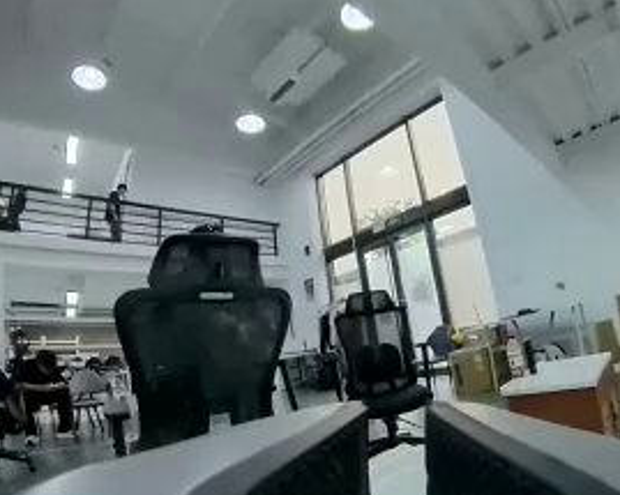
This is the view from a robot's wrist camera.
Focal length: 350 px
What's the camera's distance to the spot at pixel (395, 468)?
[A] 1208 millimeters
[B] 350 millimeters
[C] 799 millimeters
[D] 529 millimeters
C

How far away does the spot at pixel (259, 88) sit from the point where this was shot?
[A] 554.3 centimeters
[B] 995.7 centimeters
A

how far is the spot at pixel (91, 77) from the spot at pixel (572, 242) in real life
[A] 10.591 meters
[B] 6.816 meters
B

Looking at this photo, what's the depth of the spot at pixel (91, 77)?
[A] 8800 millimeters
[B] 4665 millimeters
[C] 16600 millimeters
B

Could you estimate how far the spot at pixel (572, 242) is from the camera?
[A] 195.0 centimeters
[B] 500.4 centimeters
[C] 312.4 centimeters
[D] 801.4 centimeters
C

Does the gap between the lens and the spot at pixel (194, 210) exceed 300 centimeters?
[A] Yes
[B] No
A

